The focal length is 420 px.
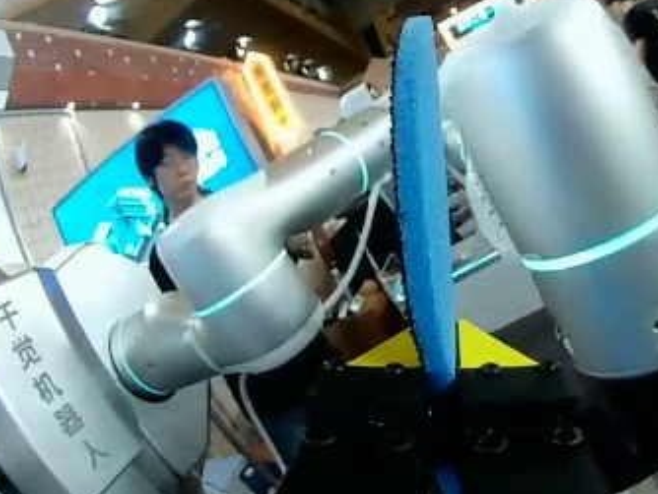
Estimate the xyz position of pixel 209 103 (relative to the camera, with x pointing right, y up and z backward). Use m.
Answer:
(-0.472, 0.510, -1.461)

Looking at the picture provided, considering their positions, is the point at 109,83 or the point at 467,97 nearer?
the point at 467,97

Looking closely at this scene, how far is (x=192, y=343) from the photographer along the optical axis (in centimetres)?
43.7

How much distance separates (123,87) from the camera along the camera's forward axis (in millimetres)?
3149

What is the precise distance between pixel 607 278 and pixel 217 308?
1.126 ft

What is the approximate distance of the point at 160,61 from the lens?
12.085 ft

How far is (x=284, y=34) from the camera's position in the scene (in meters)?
5.240

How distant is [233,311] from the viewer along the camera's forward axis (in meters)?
0.400

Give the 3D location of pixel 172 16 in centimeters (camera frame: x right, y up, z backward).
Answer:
(-182.4, 226.3, -370.9)

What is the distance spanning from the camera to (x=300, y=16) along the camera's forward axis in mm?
5059

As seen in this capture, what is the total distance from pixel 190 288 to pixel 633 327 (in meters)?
0.376

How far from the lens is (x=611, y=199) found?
0.141m

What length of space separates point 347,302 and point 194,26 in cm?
372.7

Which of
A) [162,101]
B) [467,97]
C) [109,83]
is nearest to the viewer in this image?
[467,97]

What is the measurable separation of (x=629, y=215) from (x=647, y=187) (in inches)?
0.59

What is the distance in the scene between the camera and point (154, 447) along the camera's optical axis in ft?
1.613

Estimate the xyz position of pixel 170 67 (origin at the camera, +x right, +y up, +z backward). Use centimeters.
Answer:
(-175.1, 171.6, -381.9)

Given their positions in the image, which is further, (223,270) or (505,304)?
(505,304)

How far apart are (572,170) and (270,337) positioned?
334mm

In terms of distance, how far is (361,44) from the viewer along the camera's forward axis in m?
6.387

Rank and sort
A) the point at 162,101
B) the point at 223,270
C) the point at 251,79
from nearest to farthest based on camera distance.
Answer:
the point at 223,270 < the point at 162,101 < the point at 251,79

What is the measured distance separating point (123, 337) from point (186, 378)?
104 millimetres

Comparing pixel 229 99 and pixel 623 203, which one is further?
pixel 229 99
